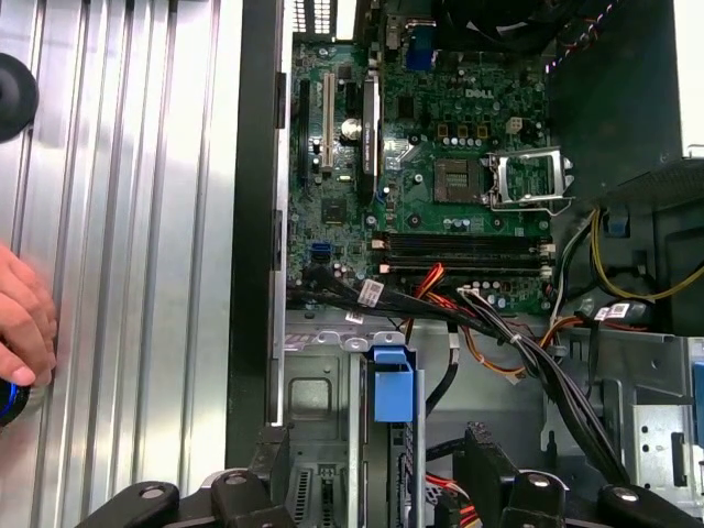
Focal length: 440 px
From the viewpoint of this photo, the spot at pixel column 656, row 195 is 13.3 in away.
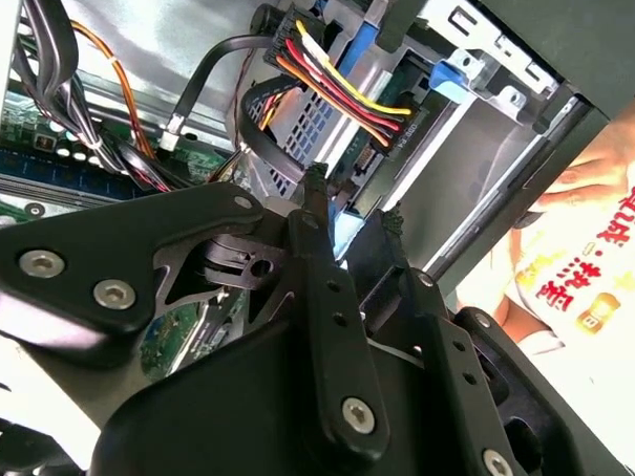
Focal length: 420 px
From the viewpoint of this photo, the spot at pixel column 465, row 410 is 2.9 in away.
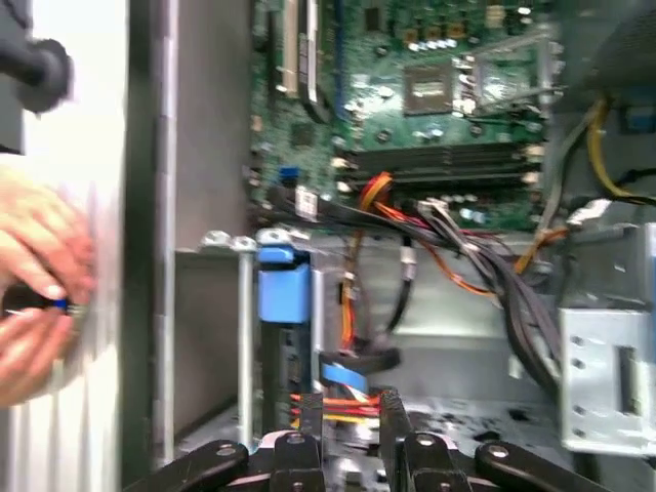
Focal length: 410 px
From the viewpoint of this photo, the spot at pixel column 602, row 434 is 6.8 in away.
